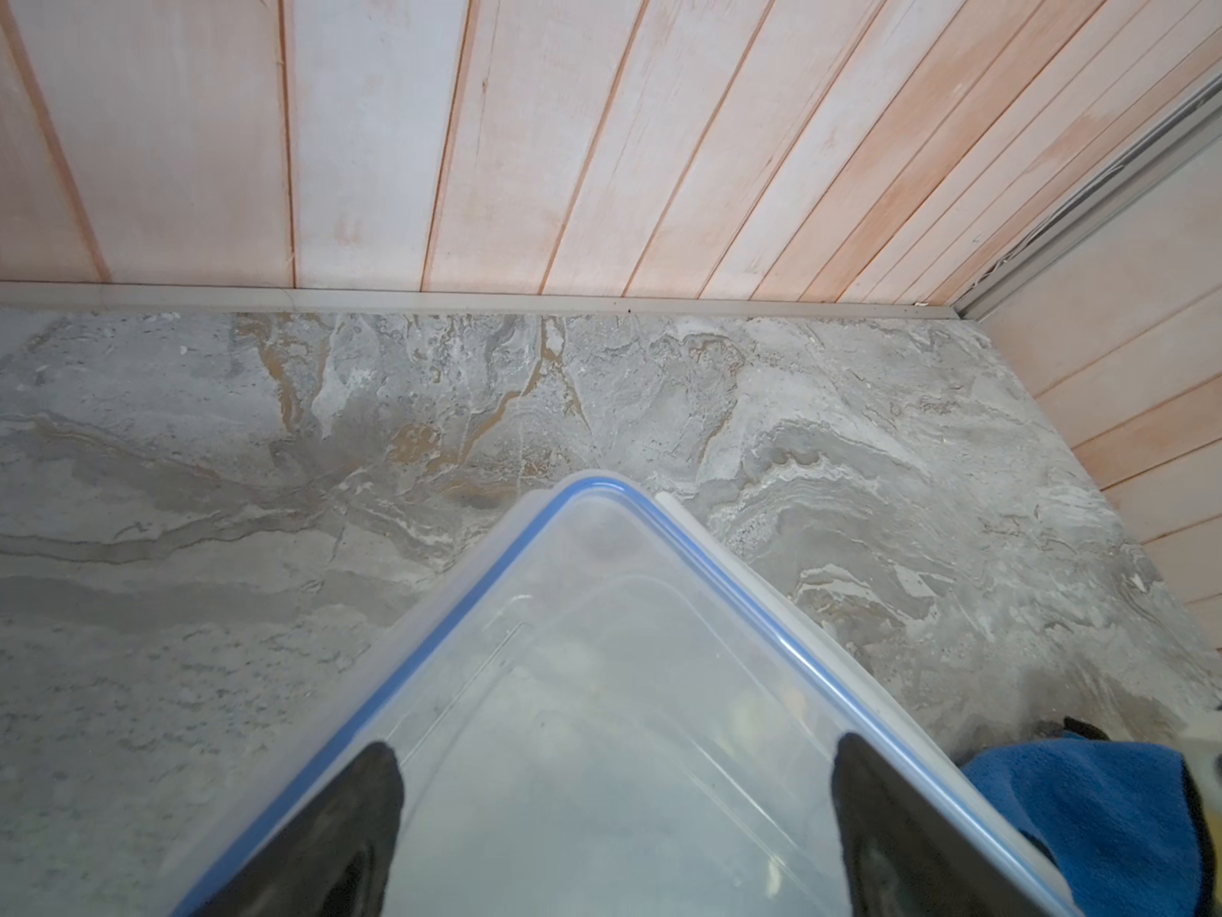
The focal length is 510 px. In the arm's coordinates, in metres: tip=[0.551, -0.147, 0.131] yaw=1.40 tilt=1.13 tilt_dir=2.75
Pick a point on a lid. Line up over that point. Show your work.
Lid: at (608, 701)
Spot straight below the gripper: (484, 803)
Offset right in the picture ~ 0.046 m
Offset up in the picture ~ 0.034 m
Picture right, in the arm's axes = (cos(yaw), sin(yaw)) = (cos(1.40), sin(1.40)) = (0.170, 0.985)
Picture up, in the arm's axes = (-sin(yaw), cos(yaw)) = (-0.985, 0.170)
Move = offset right * picture right + offset up * picture up = 0.046 * (0.170, 0.985) + 0.034 * (-0.985, 0.170) = (-0.026, 0.051) m
Target = tip + move = (0.551, -0.147) + (-0.026, 0.051) = (0.525, -0.096) m
Length of the move = sqrt((-0.026)**2 + 0.051**2) = 0.057 m
Lined up before moving (within 0.02 m)? 0.057 >= 0.02, so no
